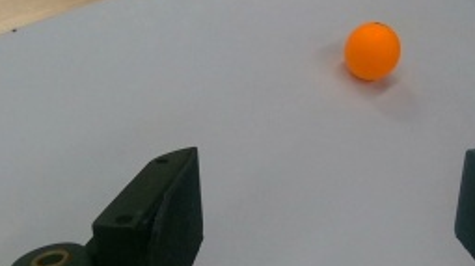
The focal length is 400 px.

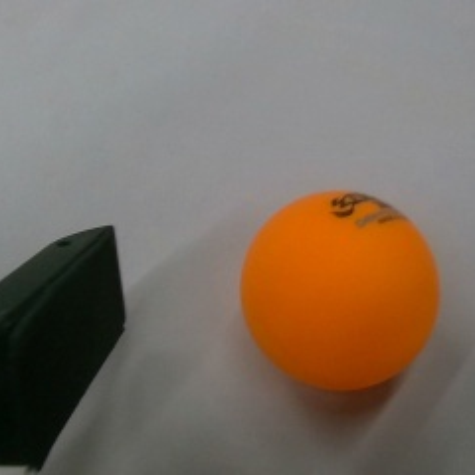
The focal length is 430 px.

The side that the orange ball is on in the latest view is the right.
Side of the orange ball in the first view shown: right.
